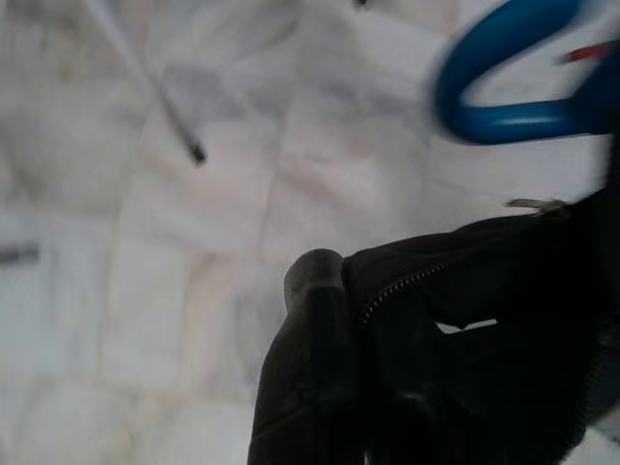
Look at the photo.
> Roughly how much farther back than the spot at pixel x=295, y=266 is the spot at pixel x=481, y=188 in meters?
0.632
> Estimate how far from the lens the spot at pixel x=370, y=331 is. I need it in meters.
0.064
> What's the range from the camera to the spot at pixel x=191, y=30 in meters?
0.821
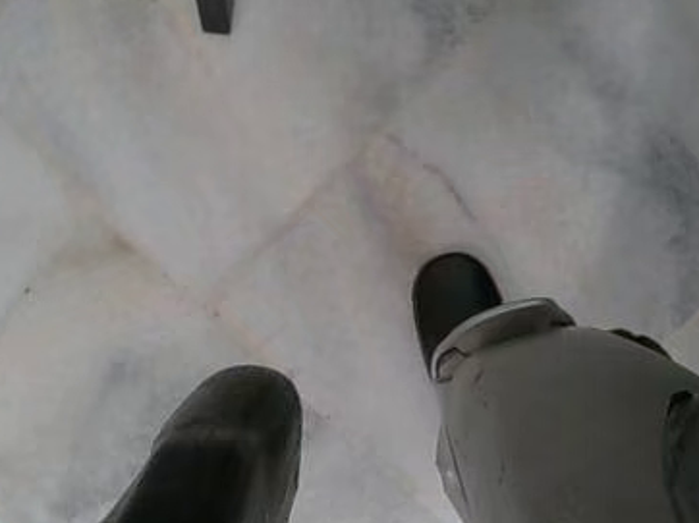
> Estimate how far from the lens the spot at pixel x=694, y=95 is. I need it in meters.
0.611
> What's the range from the camera to the spot at pixel x=176, y=346 in meters?
0.643
